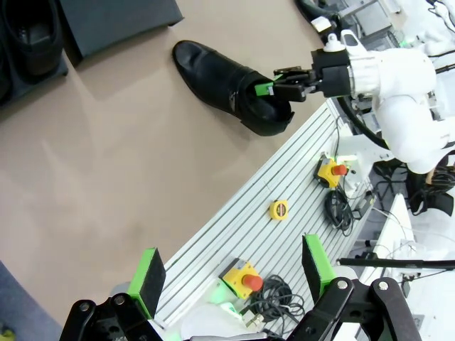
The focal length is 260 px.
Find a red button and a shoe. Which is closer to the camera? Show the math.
Red button: pixel (253, 282), depth ≈ 57.8 cm
Shoe: pixel (223, 83), depth ≈ 45.9 cm
Comparison: 45.9 < 57.8
Closer to the camera: shoe
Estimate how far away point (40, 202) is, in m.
0.327
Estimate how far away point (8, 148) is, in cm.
30.0
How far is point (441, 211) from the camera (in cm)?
217.5
